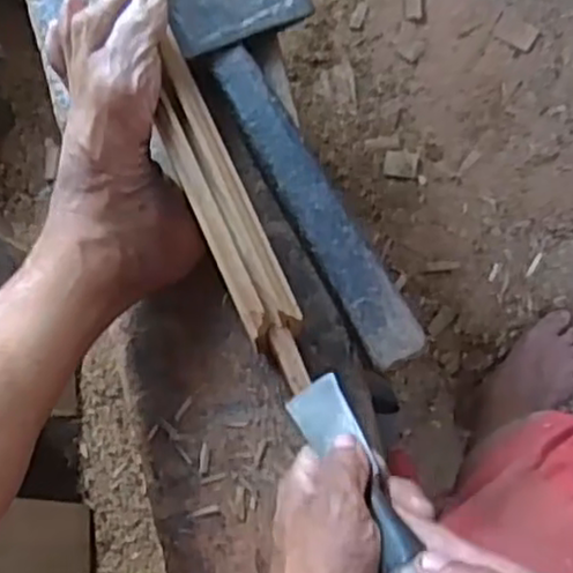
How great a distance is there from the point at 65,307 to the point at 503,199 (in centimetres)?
89.0

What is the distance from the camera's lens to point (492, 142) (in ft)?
4.120

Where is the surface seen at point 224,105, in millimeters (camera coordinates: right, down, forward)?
(-49, -136, 621)

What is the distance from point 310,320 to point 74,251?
18.7 cm

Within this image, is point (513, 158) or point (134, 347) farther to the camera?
point (513, 158)

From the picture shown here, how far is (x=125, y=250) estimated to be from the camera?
53.6 cm

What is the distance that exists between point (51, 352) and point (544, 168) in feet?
3.088

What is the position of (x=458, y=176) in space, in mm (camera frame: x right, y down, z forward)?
(251, -160, 1255)

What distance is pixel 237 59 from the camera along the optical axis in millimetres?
614

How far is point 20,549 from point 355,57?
85.2 cm

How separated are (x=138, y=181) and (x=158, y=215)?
0.112ft

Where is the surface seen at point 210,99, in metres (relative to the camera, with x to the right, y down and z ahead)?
(-0.060, -0.140, 0.622)

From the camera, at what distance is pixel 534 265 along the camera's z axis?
1.233 metres

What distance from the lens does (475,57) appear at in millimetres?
1253

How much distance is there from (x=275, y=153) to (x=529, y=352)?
70.3 cm

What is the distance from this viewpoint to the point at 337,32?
4.128 ft

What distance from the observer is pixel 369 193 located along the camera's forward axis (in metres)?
1.240

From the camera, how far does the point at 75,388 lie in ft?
3.504

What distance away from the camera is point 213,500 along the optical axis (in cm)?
58.7
